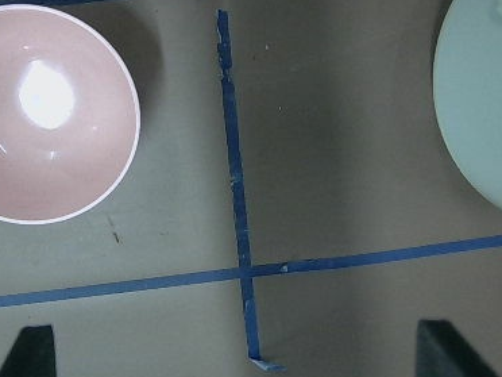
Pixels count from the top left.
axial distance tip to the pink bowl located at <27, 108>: 31.7 centimeters.
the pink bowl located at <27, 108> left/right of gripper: Left.
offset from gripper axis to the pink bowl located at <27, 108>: 13.0 centimeters to the left, 3.2 centimeters up.
